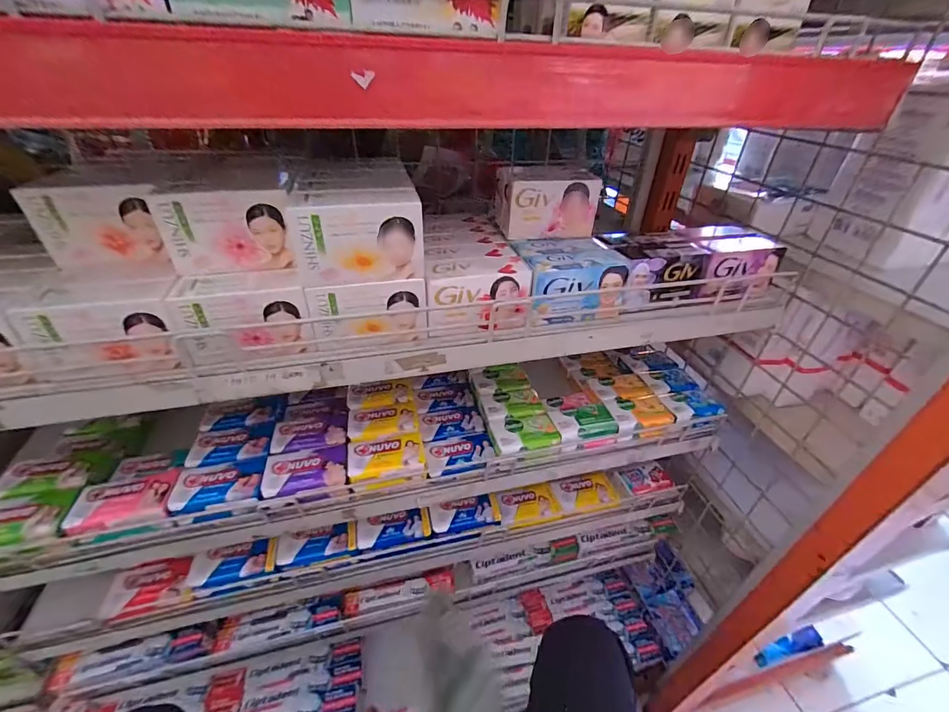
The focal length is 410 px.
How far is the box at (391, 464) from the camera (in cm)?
45.8
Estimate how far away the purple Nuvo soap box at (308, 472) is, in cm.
44.1
